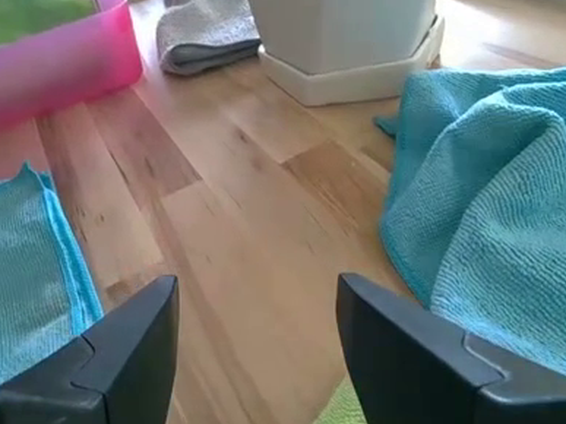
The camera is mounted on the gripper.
(1) Estimate the camera's range to pixel x=382, y=268. Report lengths in millimetres. Answer in JSON.
Solution: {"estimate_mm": 225}
(2) Does pixel x=98, y=138 lie farther from the camera than pixel x=505, y=227? Answer in JSON.
Solution: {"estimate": true}
(3) what depth is pixel x=474, y=125 at
Report lengths in millimetres. Answer in JSON.
Solution: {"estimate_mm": 238}
(4) camera to pixel x=432, y=386 longer than camera to pixel x=16, y=357? Answer in JSON.
Solution: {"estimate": false}
(5) How far away does pixel x=253, y=285 sit from the point where this was shot in millimetres? Answer in JSON.
Solution: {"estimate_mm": 227}
(6) If I drew a straight line from pixel x=505, y=227 to pixel x=382, y=268, how long would it be in millimetres? Answer in JSON.
Solution: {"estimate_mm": 52}
